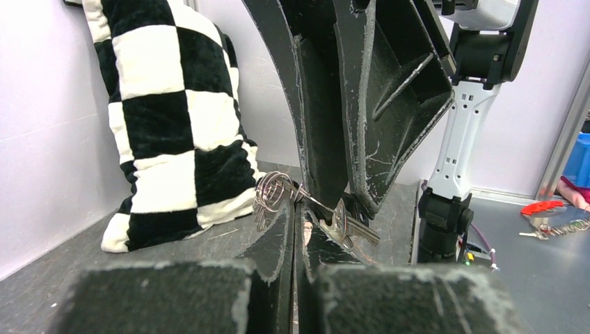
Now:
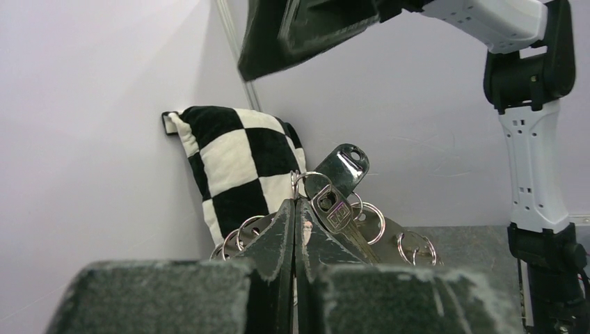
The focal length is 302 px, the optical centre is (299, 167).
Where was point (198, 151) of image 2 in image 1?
[110, 38]
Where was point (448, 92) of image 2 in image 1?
hidden
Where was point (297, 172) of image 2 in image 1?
[230, 94]
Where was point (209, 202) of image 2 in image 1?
[118, 105]
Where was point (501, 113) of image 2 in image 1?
[455, 84]
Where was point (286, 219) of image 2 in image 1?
on the gripper
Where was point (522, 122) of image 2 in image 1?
[471, 97]
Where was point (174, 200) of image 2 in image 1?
[70, 93]
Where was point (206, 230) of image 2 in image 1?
[110, 137]
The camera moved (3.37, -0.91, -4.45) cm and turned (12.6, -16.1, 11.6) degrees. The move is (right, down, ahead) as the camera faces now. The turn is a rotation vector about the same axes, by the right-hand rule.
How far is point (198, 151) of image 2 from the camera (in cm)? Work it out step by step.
Same point in image 1: (110, 38)
Lens distortion: small
With the camera's turn undone = (110, 38) rotated by (-12.6, 16.1, -11.6) degrees = (207, 147)
Shift in x = 207 - 198 = 9 px, too small to triangulate
Depth by eye ≈ 84.7 cm
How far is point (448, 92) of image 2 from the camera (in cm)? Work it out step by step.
Same point in image 1: hidden, so can't triangulate
Depth by eye ≈ 77.3 cm
